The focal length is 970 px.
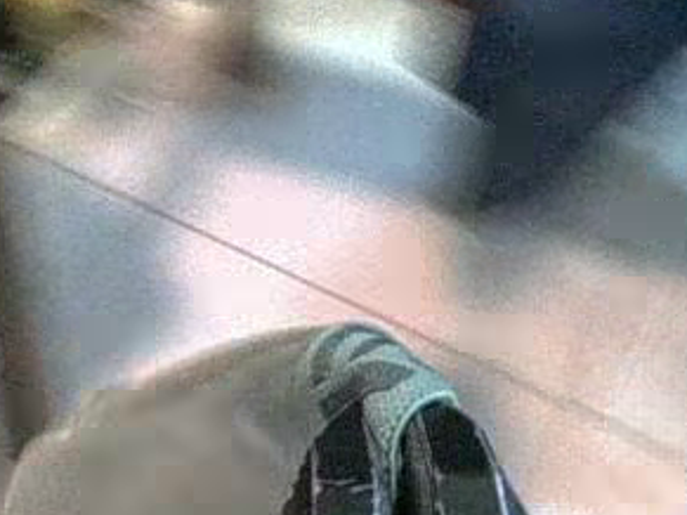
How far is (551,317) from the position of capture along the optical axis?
997 mm

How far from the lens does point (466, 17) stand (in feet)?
1.080

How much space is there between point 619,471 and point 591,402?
0.074m

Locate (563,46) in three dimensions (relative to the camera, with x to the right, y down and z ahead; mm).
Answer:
(75, -72, 327)

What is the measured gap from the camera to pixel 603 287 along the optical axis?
3.398 feet

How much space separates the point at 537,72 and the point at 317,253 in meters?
0.682

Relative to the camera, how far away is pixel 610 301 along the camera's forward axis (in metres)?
1.025

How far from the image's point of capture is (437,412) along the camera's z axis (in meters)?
0.095

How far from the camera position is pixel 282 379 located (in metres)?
0.124

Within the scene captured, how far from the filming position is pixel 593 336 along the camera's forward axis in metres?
0.990

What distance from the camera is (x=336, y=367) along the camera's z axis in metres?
0.114

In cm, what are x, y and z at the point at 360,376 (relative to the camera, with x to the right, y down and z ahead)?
(0.2, 1.4, 10.7)

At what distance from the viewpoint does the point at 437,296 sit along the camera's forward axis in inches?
39.14

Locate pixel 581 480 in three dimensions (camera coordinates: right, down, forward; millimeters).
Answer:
(222, 210, 886)
